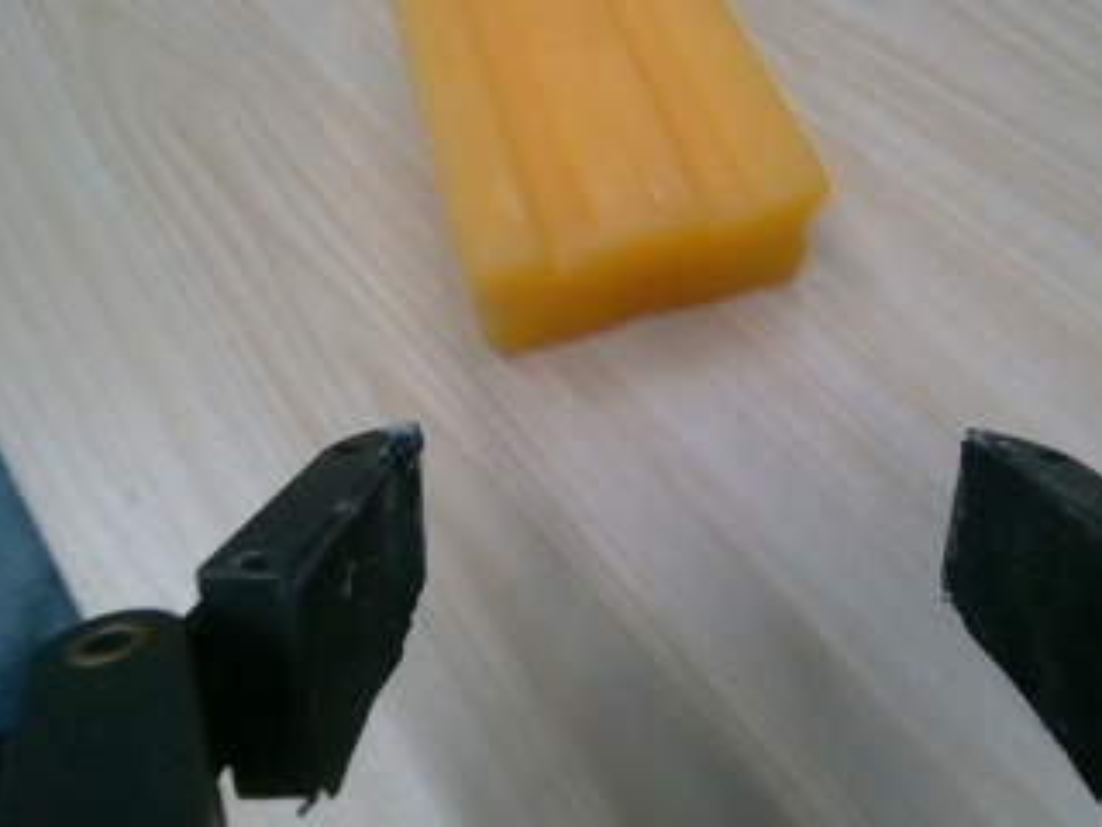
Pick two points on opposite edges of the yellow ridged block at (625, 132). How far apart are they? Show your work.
True span: about 6.9 cm
Opposite edges: (439, 180), (776, 94)
Span in pixels = sqrt((776 - 439)^2 + (180 - 94)^2) = 348 px
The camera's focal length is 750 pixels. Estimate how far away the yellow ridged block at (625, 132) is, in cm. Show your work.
Distance = focal length * true span / span in pixels = 750 * 6.9 / 348 = 14.9 cm
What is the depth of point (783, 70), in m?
0.192
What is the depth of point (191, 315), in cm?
16.7
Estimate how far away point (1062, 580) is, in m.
0.075
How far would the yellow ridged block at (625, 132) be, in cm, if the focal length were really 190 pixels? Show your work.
Distance = focal length * true span / span in pixels = 190 * 6.9 / 348 = 3.8 cm
